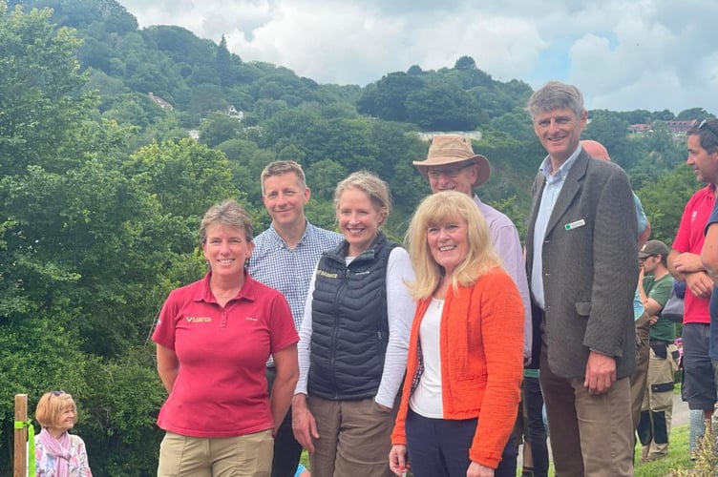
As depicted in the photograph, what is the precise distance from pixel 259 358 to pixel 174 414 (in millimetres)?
463

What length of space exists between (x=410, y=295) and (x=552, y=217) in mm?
730

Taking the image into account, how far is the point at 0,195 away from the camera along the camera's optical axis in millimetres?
23969

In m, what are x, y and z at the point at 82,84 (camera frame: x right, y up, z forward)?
(-10.76, 6.00, 28.69)

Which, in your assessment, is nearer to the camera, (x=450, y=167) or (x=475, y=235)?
(x=475, y=235)

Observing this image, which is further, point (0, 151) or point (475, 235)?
point (0, 151)

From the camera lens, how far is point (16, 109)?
2620 centimetres

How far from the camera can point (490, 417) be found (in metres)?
2.69

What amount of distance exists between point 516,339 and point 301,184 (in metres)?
1.80

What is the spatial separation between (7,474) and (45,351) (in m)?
3.59

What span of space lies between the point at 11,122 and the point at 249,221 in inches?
1022

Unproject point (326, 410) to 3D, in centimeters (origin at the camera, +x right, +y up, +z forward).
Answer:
(-16, -84, 359)

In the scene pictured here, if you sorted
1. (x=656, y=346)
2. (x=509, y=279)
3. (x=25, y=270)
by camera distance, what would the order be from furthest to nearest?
(x=25, y=270) → (x=656, y=346) → (x=509, y=279)

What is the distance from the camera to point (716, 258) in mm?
3078

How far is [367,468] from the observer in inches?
137

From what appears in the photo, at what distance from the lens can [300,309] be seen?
13.3 feet

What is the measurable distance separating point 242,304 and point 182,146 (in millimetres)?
35000

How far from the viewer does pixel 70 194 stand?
24906mm

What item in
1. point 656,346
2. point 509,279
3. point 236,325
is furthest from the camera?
point 656,346

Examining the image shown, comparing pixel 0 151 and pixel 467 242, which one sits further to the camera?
pixel 0 151

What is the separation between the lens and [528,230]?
3.66 metres

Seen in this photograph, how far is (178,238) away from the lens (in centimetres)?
2956

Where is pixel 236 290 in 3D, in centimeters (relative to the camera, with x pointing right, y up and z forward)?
(-59, -25, 352)
